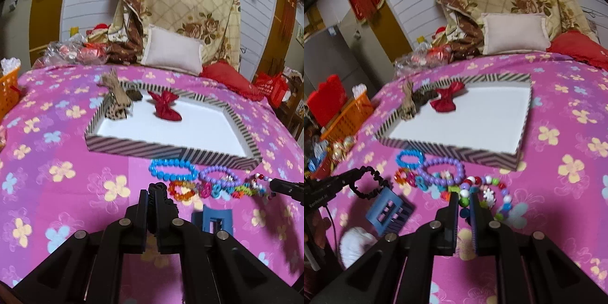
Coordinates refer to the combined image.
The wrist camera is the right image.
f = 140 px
Seen from the camera, pixel column 427, row 209 lies at a depth of 19 centimetres.
The distance between the camera and pixel column 517, row 220 comes out to 13 centimetres.
Comparing pixel column 407, row 181 with pixel column 525, row 68, the nearer to the camera is pixel column 407, row 181.
From where the picture was taken, pixel column 578, row 200 is about 11 centimetres away.
From where the picture was taken, pixel column 463, row 176 is about 19 centimetres away.
The scene depth at pixel column 560, row 120 is 19 centimetres.
